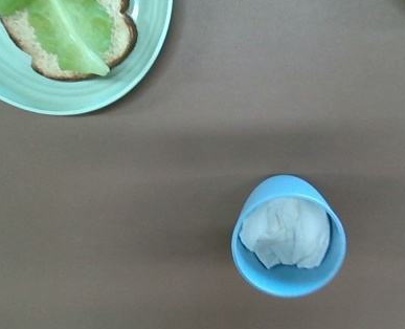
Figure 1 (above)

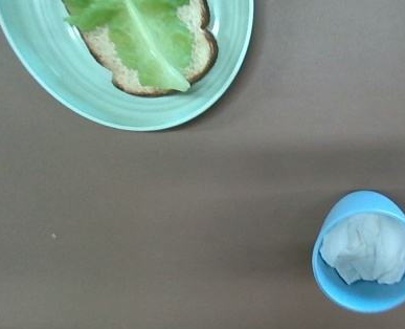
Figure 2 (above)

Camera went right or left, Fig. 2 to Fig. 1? right
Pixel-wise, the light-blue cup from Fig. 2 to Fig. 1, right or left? left
